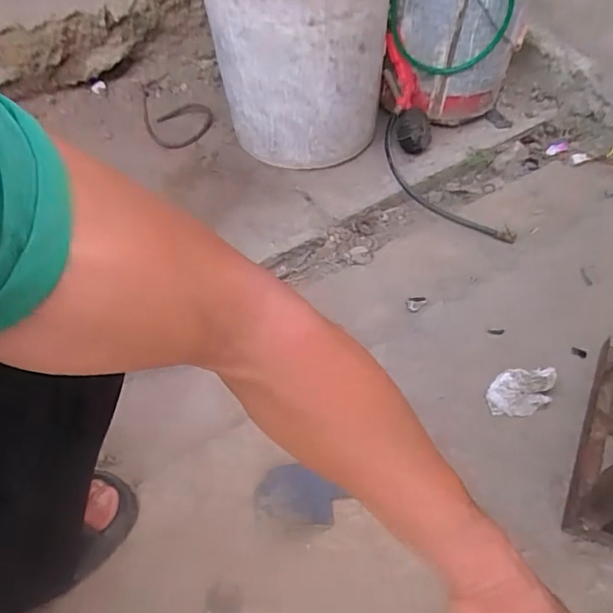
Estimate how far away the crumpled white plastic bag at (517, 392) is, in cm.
68.8
